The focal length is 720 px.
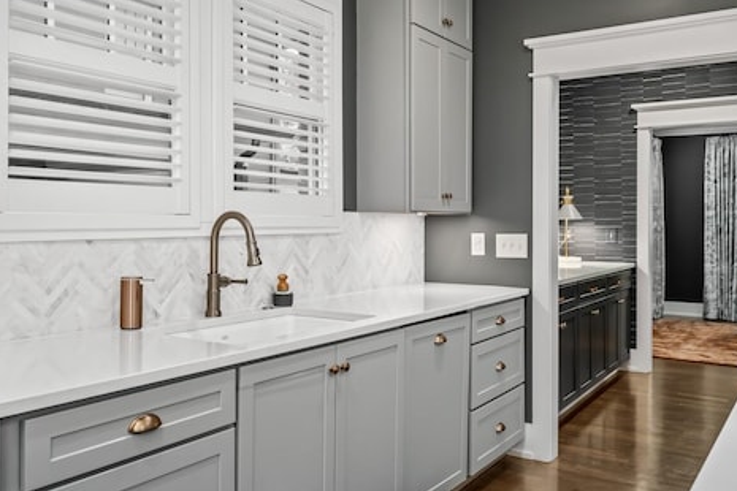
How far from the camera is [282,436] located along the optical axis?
223cm

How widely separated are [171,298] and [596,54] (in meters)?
2.53

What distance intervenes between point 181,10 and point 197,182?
636 mm

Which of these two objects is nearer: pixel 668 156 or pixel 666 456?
pixel 666 456

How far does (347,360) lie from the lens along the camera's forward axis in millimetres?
2522

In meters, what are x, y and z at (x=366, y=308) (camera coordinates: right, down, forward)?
(-0.01, 0.27, 3.07)

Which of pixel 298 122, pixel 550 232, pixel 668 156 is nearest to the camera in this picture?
pixel 298 122

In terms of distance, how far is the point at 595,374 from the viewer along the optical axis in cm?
537

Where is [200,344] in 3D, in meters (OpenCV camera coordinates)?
(-0.50, 0.29, 2.14)

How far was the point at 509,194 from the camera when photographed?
159 inches

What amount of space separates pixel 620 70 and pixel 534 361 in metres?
1.61

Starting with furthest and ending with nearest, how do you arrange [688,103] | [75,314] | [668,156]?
[668,156] > [688,103] > [75,314]

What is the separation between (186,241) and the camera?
2.69 m

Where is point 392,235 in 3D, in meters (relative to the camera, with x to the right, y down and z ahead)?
(0.13, -0.06, 3.99)

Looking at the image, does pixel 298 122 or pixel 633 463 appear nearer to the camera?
pixel 298 122

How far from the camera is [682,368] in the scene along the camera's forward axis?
6.53m

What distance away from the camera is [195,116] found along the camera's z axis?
267 cm

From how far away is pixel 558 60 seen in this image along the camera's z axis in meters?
3.86

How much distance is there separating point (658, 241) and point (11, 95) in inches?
332

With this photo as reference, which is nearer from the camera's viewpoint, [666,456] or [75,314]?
[75,314]

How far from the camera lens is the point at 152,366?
180cm

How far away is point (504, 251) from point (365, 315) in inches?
56.8

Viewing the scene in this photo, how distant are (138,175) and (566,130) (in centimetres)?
536
